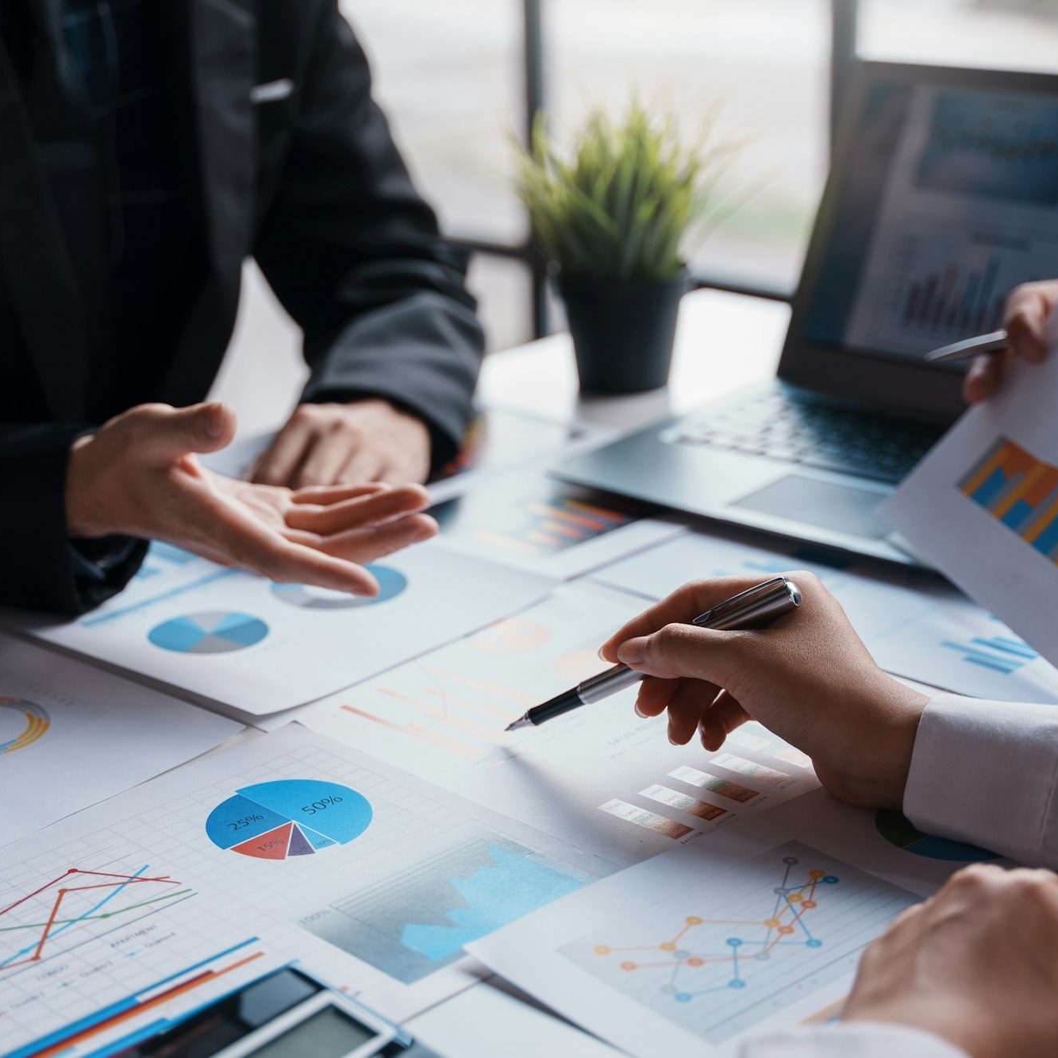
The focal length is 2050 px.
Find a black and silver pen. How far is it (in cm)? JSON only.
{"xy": [716, 618], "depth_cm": 82.0}
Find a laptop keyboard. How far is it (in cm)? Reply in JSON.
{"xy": [806, 437], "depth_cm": 117.1}
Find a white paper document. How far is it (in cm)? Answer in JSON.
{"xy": [757, 931], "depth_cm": 71.7}
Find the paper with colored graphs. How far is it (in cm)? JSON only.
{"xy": [286, 625], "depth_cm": 95.3}
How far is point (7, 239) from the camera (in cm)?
113.8
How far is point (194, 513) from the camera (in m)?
0.94
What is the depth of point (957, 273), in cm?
118.8
